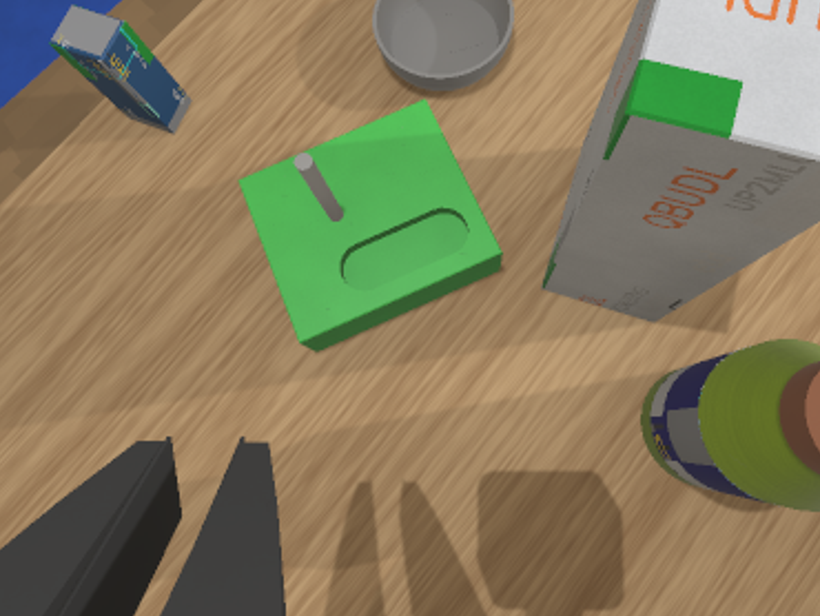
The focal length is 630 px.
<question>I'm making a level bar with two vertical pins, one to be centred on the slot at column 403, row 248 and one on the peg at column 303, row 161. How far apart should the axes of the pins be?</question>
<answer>around 0.032 m</answer>
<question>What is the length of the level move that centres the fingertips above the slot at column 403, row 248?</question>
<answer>around 0.080 m</answer>
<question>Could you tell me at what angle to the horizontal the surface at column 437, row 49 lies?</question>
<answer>around 0°</answer>
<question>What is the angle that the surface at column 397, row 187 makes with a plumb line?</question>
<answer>around 90°</answer>
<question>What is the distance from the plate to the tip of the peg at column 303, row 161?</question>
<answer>around 0.054 m</answer>
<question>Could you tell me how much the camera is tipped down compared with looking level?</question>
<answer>around 78°</answer>
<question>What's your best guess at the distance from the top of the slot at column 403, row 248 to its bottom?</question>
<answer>around 0.007 m</answer>
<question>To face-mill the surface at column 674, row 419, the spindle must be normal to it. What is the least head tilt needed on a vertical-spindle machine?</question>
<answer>around 90°</answer>
